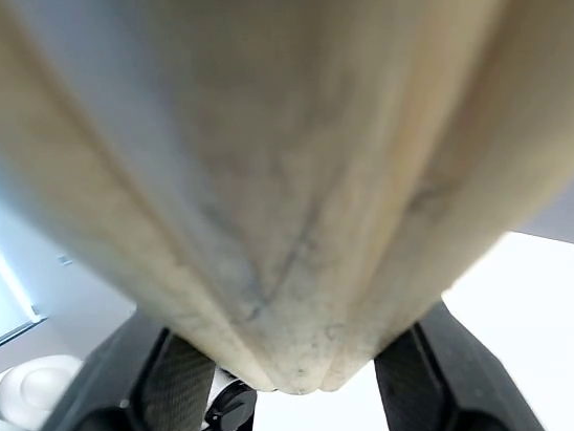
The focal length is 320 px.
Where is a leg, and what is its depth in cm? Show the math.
Pixel: (279, 165)
Edge pixels: (19, 184), (563, 184)
Size in pixels = 563 - 19 = 544 px
Physical size ≈ 7.3 cm
Distance = focal length * physical size / size in pixels = 320 * 7.3 / 544 = 4.3 cm
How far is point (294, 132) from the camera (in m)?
0.038
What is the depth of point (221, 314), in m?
0.062
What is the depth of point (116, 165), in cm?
4.0
